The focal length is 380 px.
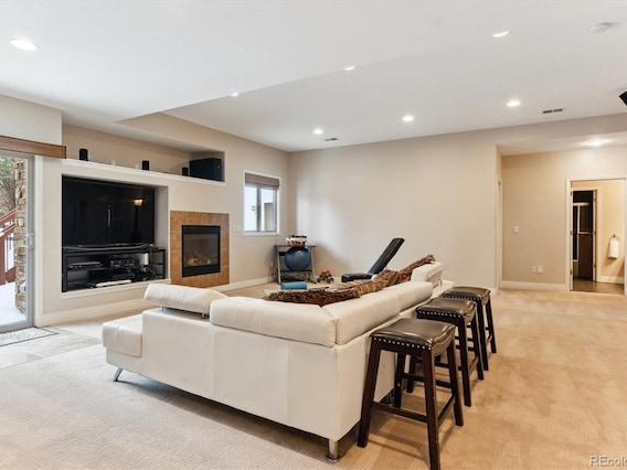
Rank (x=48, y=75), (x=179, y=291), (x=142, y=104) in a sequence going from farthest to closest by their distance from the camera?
(x=142, y=104), (x=48, y=75), (x=179, y=291)

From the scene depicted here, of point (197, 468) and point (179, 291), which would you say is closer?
point (197, 468)

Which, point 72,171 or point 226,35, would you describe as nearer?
point 226,35

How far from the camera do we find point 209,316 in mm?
2317

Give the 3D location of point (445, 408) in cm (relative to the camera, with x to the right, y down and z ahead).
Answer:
(71, 94, 207)

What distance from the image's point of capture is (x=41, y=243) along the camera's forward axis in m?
4.36

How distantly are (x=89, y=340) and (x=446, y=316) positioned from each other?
3384 mm

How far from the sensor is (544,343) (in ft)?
12.4

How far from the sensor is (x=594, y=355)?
3.43 meters

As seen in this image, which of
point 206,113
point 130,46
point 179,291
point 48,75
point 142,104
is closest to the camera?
point 179,291

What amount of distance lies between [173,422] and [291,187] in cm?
661

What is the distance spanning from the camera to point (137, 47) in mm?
2957

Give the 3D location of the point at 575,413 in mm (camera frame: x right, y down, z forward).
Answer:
(1591, 1082, 2338)

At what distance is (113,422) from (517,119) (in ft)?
20.7

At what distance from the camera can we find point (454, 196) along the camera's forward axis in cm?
666

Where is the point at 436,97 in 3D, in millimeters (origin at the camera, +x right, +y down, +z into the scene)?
(1559, -1742, 4855)

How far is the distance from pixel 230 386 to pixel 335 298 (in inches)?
30.4

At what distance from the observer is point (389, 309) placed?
2.33m

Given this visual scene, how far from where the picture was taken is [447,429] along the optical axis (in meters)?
2.13

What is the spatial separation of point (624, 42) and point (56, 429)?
5.17m

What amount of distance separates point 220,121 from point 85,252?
2.74 meters

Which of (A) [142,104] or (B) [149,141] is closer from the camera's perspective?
(A) [142,104]

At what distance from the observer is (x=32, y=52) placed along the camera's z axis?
3.01 m
